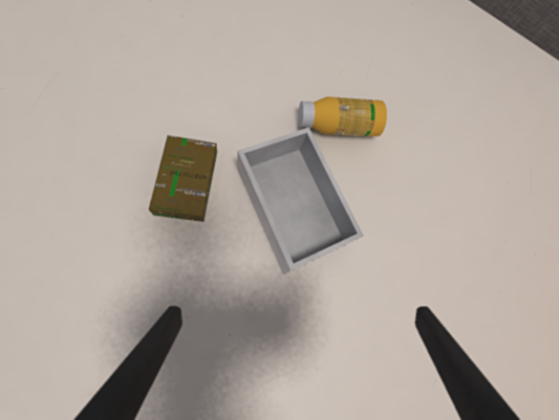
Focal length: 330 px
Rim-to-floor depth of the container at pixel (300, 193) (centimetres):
4.3 cm
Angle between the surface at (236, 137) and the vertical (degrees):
90°
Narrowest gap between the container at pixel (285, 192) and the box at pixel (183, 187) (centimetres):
2.4 cm
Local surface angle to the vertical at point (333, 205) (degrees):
0°
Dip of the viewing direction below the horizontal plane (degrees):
73°
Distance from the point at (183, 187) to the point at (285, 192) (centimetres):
10.7 cm
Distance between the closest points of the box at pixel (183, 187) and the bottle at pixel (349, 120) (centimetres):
9.9 cm
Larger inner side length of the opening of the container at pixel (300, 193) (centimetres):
11.9 cm
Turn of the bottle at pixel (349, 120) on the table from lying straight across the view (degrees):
3°
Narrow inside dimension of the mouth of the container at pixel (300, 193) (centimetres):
7.1 cm
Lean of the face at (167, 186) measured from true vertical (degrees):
90°
